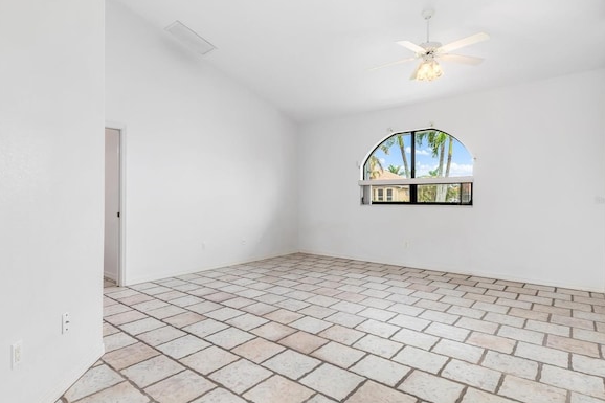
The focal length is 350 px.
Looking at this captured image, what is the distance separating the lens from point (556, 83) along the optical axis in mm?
4679

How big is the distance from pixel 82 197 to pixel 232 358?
1.51 m

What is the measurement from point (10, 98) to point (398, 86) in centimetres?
477

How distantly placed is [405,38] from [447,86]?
1538 millimetres

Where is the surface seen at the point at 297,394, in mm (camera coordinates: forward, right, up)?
(2052, -29, -1133)

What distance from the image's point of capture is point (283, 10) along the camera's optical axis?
392 centimetres

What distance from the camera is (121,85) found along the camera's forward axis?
4.49m

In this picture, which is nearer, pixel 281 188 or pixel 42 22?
pixel 42 22

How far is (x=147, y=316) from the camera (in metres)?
3.37

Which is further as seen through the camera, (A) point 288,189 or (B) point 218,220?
(A) point 288,189

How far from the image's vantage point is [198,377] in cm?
224

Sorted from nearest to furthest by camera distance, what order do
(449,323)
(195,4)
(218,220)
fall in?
1. (449,323)
2. (195,4)
3. (218,220)

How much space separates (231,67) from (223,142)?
122 centimetres

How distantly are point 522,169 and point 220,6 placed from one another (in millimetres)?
4534

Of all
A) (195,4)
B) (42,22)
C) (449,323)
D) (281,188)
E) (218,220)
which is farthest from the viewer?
(281,188)

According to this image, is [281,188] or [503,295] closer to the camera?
[503,295]

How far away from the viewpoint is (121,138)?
178 inches

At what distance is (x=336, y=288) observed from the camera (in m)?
4.55

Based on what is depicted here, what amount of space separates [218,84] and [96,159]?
3.75 metres

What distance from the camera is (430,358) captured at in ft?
8.33

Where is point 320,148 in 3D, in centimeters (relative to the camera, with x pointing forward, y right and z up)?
(719, 37, 110)

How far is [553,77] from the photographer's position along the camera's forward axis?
4.68m

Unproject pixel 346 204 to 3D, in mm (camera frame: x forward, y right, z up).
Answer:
(6788, 863, -60)
